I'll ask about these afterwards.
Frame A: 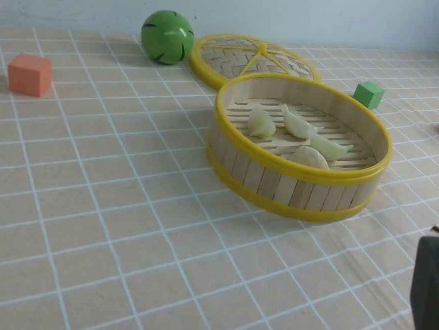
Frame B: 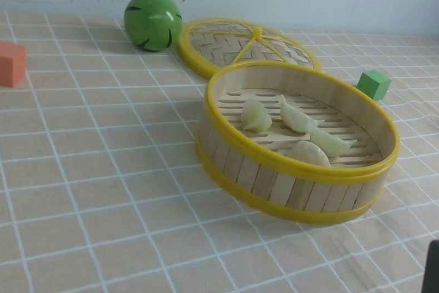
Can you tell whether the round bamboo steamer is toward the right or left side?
right
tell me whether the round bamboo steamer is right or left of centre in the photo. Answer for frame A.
right
